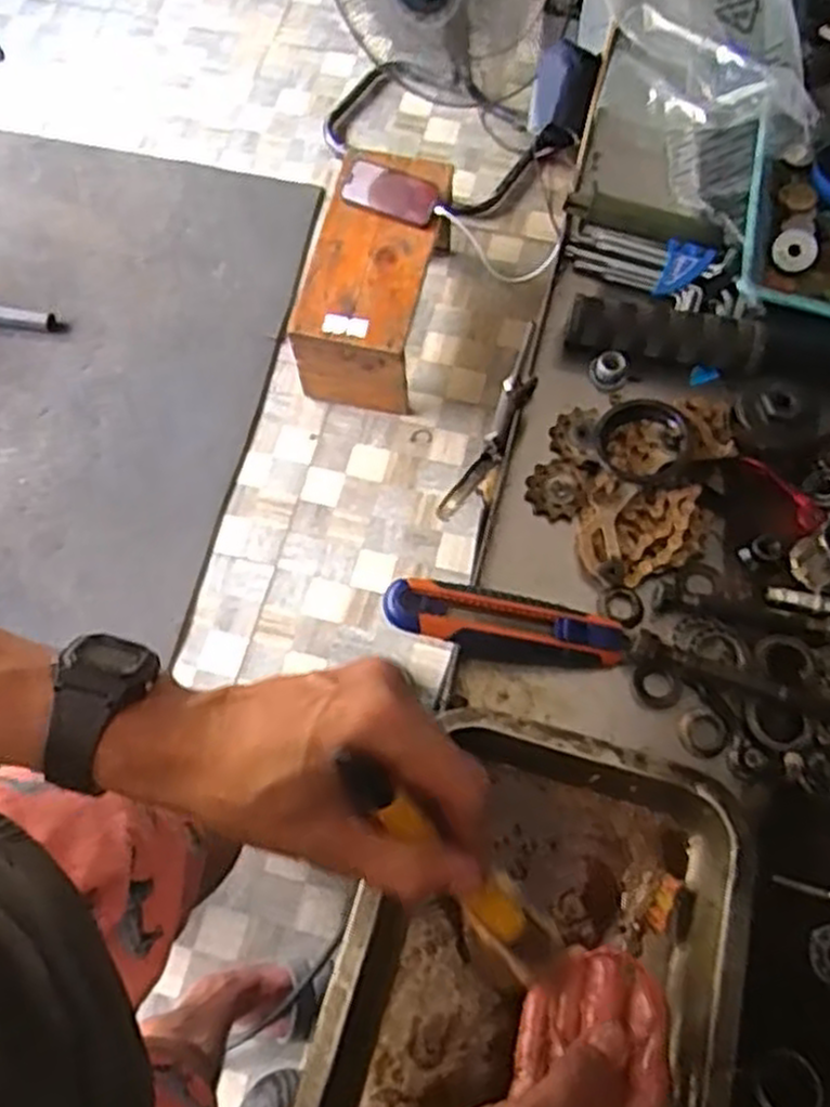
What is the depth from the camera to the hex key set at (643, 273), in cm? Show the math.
Opposite edges: (564, 255), (737, 285)
Real size across the line of sight ≈ 12.2 cm
Size in the image = sqrt((737 - 564)^2 + (285 - 255)^2) = 176 px
Focal length ≈ 860 px
Distance = focal length * real size / size in the image = 860 * 12.2 / 176 = 59.6 cm
